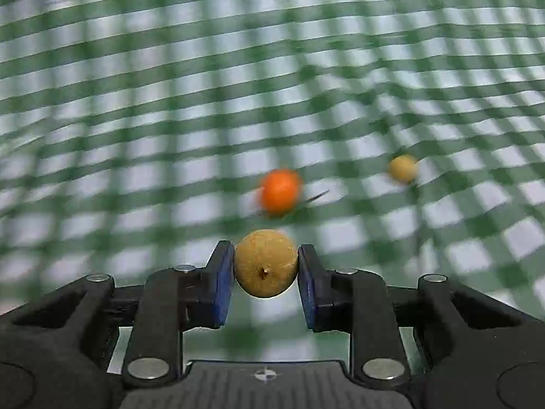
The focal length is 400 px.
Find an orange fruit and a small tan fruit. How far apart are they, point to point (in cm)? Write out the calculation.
Orange fruit: at (281, 185), depth ≈ 34.6 cm
Small tan fruit: at (266, 255), depth ≈ 13.0 cm
Gap across the image ≈ 1.6 cm
Depth gap = 34.6 - 13.0 = 21.6 cm
Total distance = sqrt(gap across the image^2 + depth gap^2) = sqrt(1.6^2 + 21.6^2) = 21.7 cm
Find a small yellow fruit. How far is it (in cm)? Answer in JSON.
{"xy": [403, 166], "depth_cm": 37.4}
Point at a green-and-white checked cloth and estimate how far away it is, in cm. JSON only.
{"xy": [136, 26], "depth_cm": 54.4}
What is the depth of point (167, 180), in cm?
40.5
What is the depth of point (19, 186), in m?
0.41
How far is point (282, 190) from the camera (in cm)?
34.5
